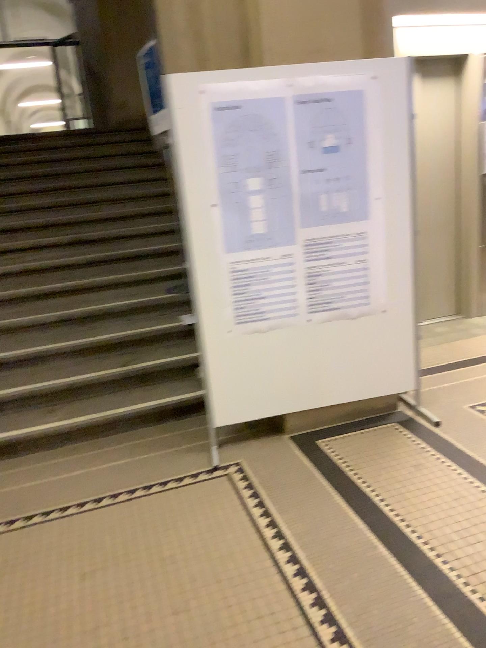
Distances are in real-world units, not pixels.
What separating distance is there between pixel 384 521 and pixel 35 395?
2.36m

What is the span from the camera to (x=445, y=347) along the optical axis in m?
4.15

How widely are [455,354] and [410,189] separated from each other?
159cm

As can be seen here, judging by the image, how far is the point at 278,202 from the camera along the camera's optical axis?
275 cm

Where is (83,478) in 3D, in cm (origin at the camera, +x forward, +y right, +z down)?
(281, -82, 84)

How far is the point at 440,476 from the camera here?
8.17ft

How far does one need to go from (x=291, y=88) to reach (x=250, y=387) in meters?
1.55

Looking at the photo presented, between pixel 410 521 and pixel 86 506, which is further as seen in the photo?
pixel 86 506

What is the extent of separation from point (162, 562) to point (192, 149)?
185 cm

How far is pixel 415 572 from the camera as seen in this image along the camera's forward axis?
194 centimetres

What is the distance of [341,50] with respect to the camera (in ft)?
9.07

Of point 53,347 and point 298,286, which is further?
point 53,347

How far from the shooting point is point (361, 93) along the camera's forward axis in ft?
8.91

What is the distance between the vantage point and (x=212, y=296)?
278cm

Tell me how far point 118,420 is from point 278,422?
1.02 m

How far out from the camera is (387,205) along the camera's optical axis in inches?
114

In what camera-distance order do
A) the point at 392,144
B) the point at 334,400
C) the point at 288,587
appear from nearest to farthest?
1. the point at 288,587
2. the point at 392,144
3. the point at 334,400

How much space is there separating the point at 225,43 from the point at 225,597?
8.36 ft

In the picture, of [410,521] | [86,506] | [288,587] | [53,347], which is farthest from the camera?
[53,347]

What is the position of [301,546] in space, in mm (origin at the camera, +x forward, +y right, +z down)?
(2127, 234, 905)

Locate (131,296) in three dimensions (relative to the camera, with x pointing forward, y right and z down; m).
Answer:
(4.23, -0.86, -0.16)

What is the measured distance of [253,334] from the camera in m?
2.88
